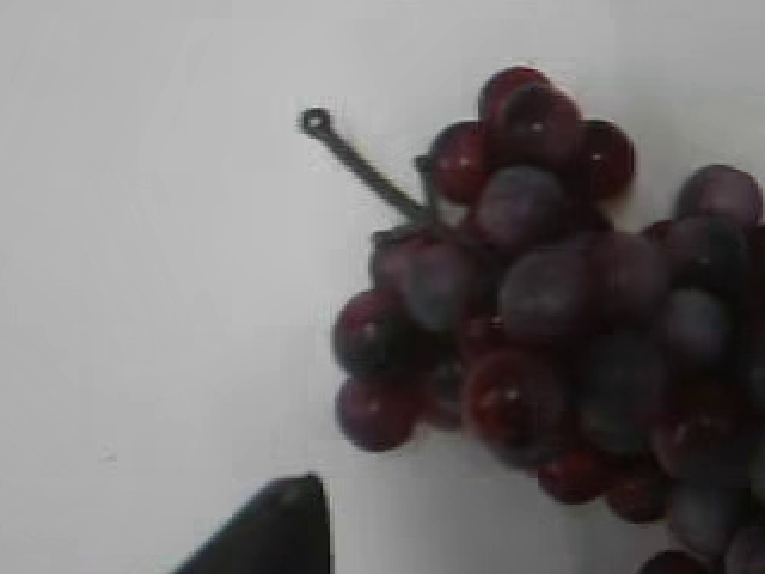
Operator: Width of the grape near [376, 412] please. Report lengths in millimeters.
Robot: Roughly 16 millimeters.
